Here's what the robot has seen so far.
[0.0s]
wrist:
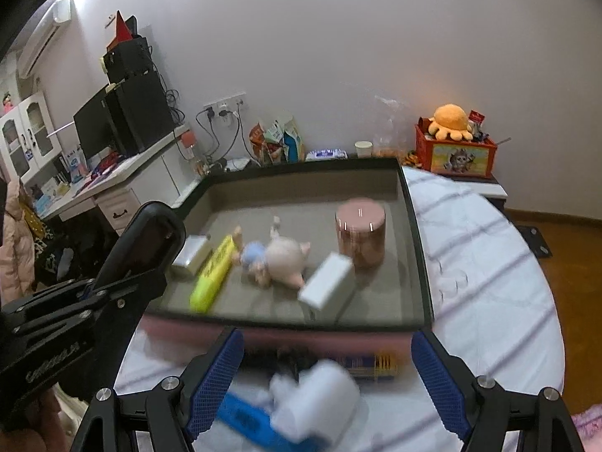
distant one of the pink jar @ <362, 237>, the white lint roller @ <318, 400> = the pink jar
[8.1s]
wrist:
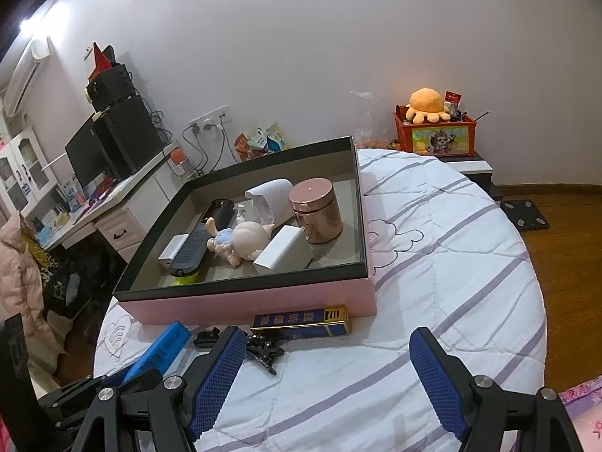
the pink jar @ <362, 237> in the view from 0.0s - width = 0.044 metres
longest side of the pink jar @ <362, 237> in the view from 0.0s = 0.068 metres
